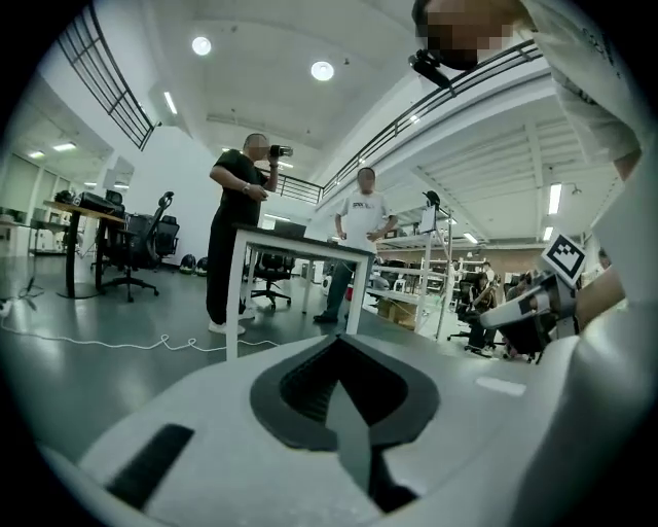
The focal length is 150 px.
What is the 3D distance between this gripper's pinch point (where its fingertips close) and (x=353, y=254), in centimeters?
83.4

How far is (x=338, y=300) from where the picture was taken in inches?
64.91

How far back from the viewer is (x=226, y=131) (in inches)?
191.62

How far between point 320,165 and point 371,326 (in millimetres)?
7147

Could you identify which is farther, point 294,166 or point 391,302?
point 294,166

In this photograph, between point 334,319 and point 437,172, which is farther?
point 437,172

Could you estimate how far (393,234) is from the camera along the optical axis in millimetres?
2296

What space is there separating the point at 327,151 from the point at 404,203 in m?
4.212

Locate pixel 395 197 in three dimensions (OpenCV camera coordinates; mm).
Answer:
(1596, -1653, 3693)

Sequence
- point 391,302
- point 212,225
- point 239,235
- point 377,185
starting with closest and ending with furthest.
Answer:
point 239,235 → point 212,225 → point 391,302 → point 377,185

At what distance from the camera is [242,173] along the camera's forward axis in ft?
2.869

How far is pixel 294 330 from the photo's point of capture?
1323 mm

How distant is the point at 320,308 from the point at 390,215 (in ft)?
5.190

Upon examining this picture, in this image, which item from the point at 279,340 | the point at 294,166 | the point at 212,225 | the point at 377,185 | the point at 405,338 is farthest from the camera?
the point at 294,166

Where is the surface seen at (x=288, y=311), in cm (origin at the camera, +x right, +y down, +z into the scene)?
(-56.2, 62.9, 185.4)

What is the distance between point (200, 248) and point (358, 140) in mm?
5527

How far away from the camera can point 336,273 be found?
158.2 centimetres

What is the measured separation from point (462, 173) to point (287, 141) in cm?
683.8

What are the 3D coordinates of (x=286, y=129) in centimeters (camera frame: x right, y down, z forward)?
(-191.2, -537.4, 506.3)

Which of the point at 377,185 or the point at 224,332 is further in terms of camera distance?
the point at 377,185

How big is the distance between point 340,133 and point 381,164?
3.720 meters

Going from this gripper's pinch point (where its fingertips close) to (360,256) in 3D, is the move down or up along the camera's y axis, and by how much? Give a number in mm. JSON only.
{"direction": "up", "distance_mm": 80}

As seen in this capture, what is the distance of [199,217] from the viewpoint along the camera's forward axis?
9.329ft

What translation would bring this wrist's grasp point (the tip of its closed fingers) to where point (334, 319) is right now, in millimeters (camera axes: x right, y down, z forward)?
(7, 616, 1604)

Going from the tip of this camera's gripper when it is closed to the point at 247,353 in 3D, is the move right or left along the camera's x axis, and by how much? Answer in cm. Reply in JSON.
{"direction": "left", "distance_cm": 54.3}

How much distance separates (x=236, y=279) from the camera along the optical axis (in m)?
0.675

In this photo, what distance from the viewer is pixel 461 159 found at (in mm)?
1808
